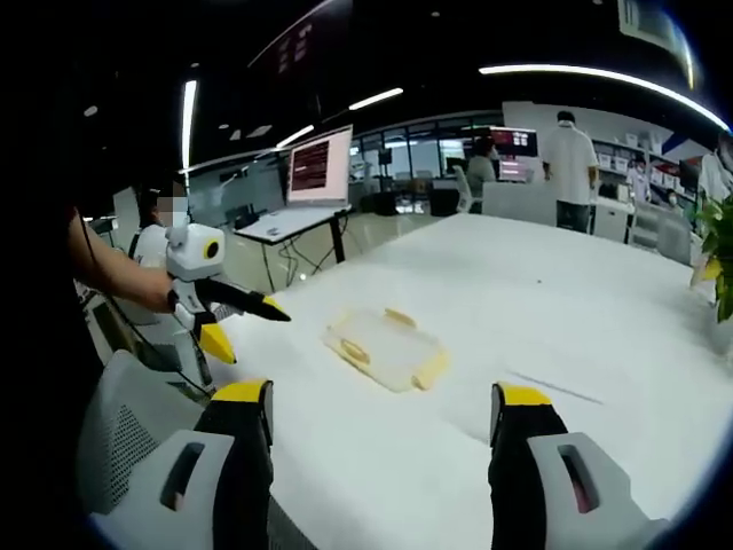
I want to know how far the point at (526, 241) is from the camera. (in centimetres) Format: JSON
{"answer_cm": 69.4}
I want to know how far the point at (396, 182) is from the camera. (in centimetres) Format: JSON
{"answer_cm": 515.4}
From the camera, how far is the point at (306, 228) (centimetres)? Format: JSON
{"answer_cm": 58.9}
